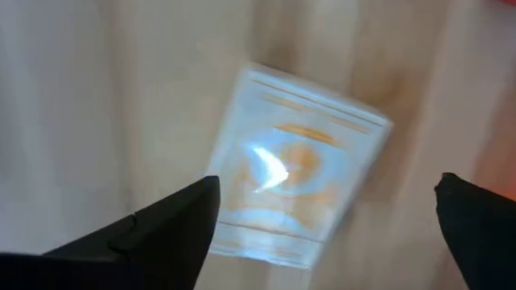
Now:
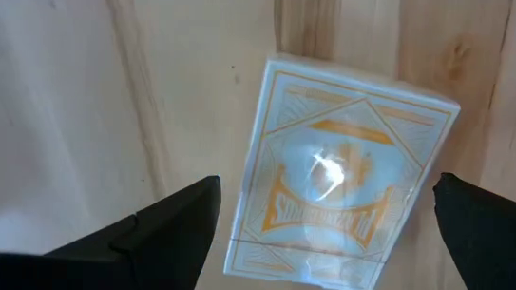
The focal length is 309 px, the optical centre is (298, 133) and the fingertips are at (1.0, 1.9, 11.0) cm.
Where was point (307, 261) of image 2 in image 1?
[257, 240]
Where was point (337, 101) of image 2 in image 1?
[297, 108]
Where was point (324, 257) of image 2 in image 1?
[272, 236]
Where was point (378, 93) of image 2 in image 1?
[330, 105]
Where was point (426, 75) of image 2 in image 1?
[368, 95]
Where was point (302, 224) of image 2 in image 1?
[257, 208]
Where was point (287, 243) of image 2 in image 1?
[242, 223]
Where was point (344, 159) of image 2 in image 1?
[298, 156]
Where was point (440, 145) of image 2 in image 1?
[373, 150]
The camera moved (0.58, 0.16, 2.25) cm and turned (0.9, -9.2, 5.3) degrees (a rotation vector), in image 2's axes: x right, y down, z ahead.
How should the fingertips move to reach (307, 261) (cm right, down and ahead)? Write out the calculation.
In image 1: (257, 240)
Lens distortion: small, but there's too little parallax to triangulate reliably
Depth by eye ~ 12.5 cm
Right of the camera = (x - centre x) * depth / focal length = (307 - 298) * 12.5 / 309 = 0.4 cm
Down from the camera = (y - centre y) * depth / focal length = (261 - 133) * 12.5 / 309 = 5.2 cm
From the fingertips = (right, down, depth) - fingertips = (0.4, 5.2, 12.5) - (1.0, 1.9, 11.0) = (-0.6, 3.3, 1.5) cm
Between the fingers? no
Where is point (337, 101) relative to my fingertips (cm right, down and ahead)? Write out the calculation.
In image 1: (297, 108)
Lens distortion: small
With the camera's turn undone = (297, 108) rotated by (-0.9, 9.2, -5.3) degrees = (345, 111)
Shift in y = 111 - 101 = 10 px
Pixels from centre = 111 - 133 = -22 px
Depth = (focal length * move down - pixels from centre * move ahead) / shift = (309 * 0.16 - (-22) * 2.25) / 10 = (49.44 - (-49.5)) / 10 = 98.94 / 10 = 9.9 cm
Right of the camera = (x - centre x) * depth / focal length = (337 - 298) * 9.9 / 309 = 1.2 cm
Down from the camera = (y - centre y) * depth / focal length = (101 - 133) * 9.9 / 309 = -1.0 cm
From the fingertips = (right, down, depth) - fingertips = (1.2, -1.0, 9.9) - (1.0, 1.9, 11.0) = (0.2, -2.9, -1.1) cm
Between the fingers? no
